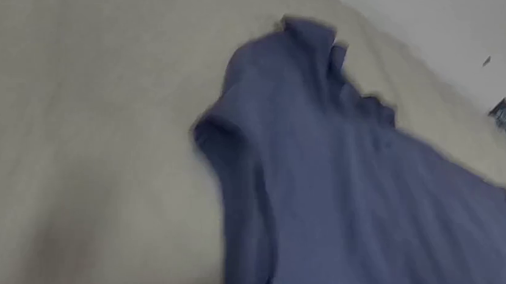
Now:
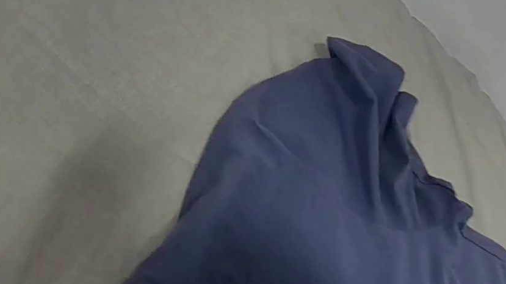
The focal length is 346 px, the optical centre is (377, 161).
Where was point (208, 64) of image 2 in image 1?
[216, 36]
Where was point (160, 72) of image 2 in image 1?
[193, 39]
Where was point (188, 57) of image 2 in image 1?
[205, 33]
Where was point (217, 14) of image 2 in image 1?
[212, 9]
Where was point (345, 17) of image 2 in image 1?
[290, 7]
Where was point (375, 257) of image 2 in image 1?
[333, 132]
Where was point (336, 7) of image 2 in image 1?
[282, 1]
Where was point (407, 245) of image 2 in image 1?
[353, 130]
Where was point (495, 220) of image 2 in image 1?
[427, 134]
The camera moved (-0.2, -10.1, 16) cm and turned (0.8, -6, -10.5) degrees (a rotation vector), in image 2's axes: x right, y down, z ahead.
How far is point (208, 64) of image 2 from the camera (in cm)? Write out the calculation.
Same point in image 1: (216, 36)
Lens distortion: too large to triangulate
Estimated depth ≈ 21.7 cm
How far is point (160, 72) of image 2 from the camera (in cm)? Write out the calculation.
Same point in image 1: (193, 39)
Lens distortion: too large to triangulate
Estimated depth ≈ 18.3 cm
